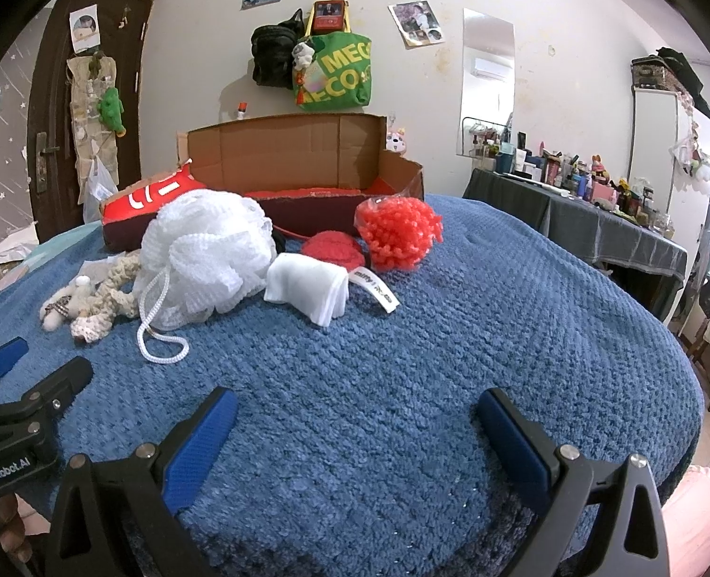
What's the z-distance of the point at (x=366, y=127) from the camera? Answer in centimeters.

44 centimeters.

Would you say the point at (x=438, y=78) sits under 51 centimeters away from the camera?

Nope.

What is the distance between the camera and the point at (x=347, y=120)? Answer in centimeters.

43 centimeters.

Which is the far one, the point at (x=302, y=116) or the point at (x=261, y=494)?

The point at (x=302, y=116).

Does the point at (x=244, y=380) appear deeper in the image than the point at (x=425, y=481)?

Yep.

Estimate, in the real 3D scene, the distance from the point at (x=244, y=380) to the point at (x=366, y=127). Answer in centimeters.

46 centimeters.

